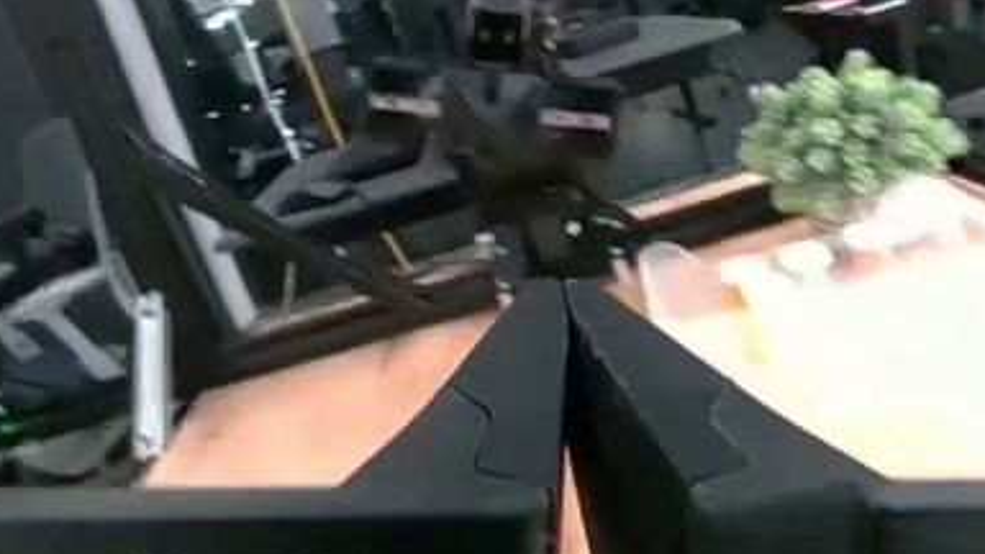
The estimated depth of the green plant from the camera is 58.9 centimeters.
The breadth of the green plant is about 13.8 centimeters.
